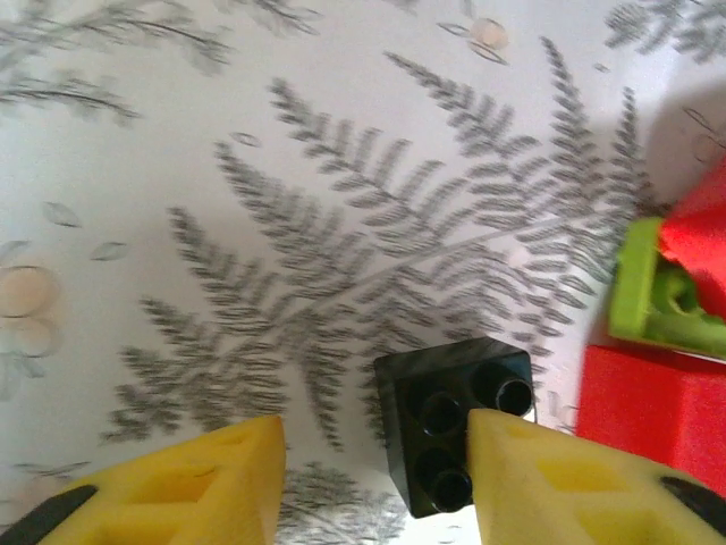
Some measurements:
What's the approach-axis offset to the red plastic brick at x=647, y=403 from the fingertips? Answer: roughly 0.7 cm
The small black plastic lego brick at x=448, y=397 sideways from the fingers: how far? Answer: right 1.6 cm
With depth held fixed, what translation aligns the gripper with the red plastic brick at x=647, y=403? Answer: right 6.1 cm and up 0.2 cm
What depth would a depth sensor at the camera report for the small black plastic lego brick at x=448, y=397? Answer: roughly 9.5 cm
